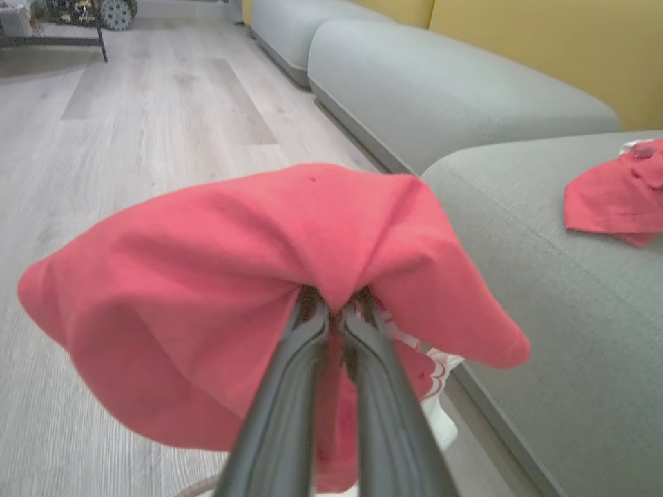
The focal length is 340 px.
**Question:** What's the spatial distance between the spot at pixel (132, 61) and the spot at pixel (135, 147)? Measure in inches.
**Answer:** 41.0

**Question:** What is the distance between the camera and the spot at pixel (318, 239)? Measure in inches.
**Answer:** 3.7

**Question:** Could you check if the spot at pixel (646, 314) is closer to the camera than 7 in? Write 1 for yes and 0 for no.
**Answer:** 0

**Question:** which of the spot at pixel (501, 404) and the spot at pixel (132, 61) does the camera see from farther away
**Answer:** spot at pixel (132, 61)

